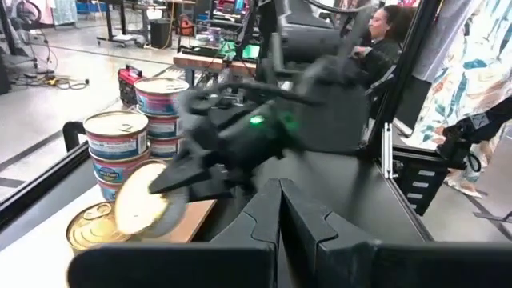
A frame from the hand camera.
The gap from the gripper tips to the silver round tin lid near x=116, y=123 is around 35.1 centimeters.
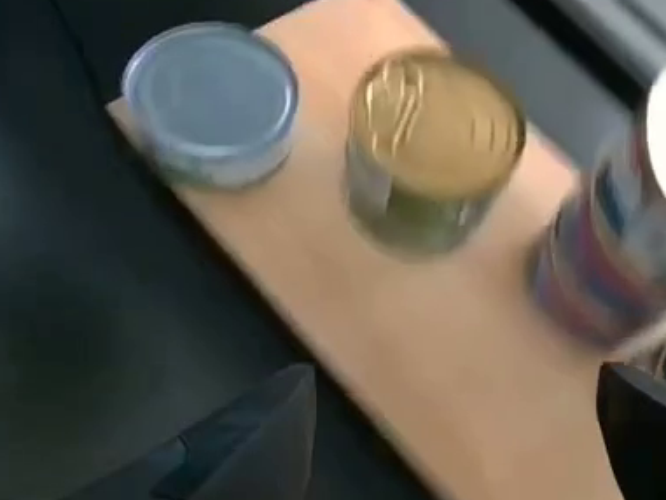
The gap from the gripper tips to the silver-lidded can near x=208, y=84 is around 25.4 centimeters.
